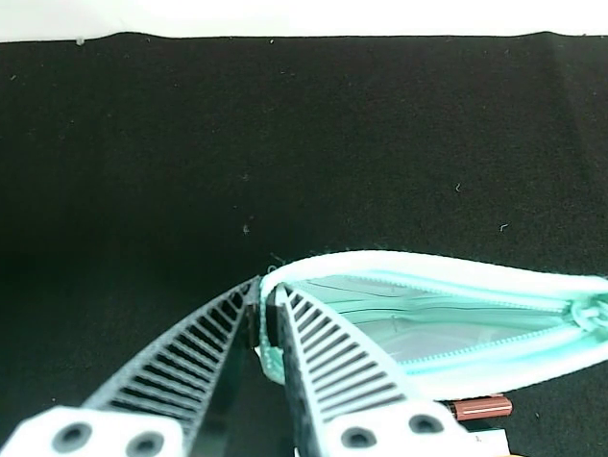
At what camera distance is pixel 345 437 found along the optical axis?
0.244ft

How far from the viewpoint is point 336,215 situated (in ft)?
1.05

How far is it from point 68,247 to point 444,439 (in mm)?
293

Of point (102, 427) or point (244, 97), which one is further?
point (244, 97)

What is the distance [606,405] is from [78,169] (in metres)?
0.41

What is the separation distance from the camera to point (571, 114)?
1.175ft

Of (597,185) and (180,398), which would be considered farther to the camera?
(597,185)

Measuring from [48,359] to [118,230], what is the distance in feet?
0.31

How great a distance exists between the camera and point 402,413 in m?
0.08

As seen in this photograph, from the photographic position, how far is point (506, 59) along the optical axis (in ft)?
1.20

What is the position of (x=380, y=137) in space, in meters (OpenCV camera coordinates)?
(0.060, -0.071, 0.339)

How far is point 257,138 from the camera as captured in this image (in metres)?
0.33

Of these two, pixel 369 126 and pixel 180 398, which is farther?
pixel 369 126

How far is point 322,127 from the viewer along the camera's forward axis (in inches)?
13.27

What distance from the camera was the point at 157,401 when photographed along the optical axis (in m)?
0.09

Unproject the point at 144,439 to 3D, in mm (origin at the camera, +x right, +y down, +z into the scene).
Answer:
(-26, 35, 72)

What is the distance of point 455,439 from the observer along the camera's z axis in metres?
0.07

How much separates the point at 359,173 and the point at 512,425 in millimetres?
200

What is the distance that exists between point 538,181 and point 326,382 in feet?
1.03

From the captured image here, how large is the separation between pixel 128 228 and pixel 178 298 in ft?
0.20

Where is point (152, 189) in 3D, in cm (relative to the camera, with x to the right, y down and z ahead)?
(-11.0, -2.9, 31.4)
